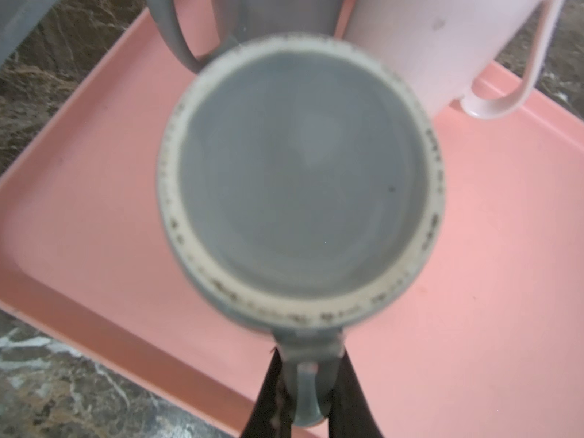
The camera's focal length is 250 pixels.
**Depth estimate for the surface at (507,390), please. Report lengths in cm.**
About 14.4 centimeters.

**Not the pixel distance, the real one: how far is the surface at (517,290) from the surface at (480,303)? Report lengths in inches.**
About 1.2 inches.

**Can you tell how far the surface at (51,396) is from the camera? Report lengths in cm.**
About 12.9 centimeters.

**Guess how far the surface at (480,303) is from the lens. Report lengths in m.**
About 0.151 meters.

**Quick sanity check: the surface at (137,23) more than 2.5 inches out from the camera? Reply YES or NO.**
YES.

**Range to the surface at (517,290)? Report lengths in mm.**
About 155 millimeters.

